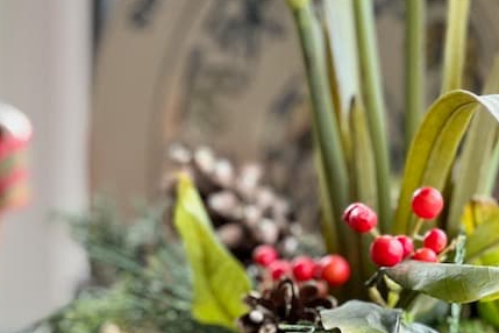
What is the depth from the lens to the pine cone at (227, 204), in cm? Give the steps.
Opposite edges: (177, 145), (294, 256)
Real size across the line of sight ≈ 7.8 cm
Size in the image = √((294 − 177)² + (256 − 145)²) = 161 px
Focal length ≈ 1370 px
Depth = focal length × real size ÷ size in the image = 1370 × 7.8 ÷ 161 = 66.4 cm
